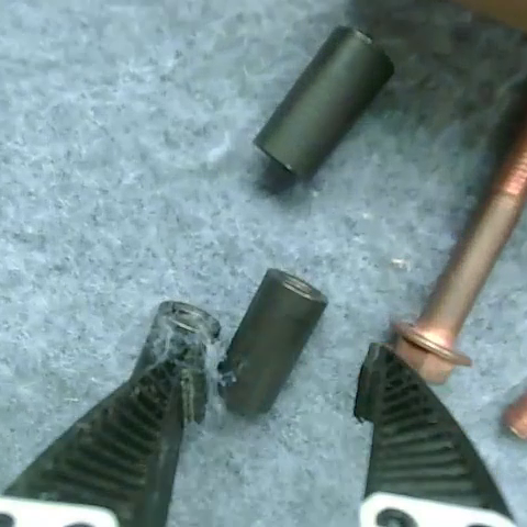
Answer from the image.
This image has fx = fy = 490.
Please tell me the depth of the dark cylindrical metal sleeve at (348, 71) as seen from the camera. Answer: approximately 11.4 centimetres
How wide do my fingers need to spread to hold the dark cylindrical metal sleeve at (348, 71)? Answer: approximately 1.6 centimetres
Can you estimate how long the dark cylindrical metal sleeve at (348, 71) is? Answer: approximately 3.4 centimetres
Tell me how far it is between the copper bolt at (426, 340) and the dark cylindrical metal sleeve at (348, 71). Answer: approximately 6.5 centimetres
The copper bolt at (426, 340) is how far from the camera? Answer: approximately 11.6 centimetres
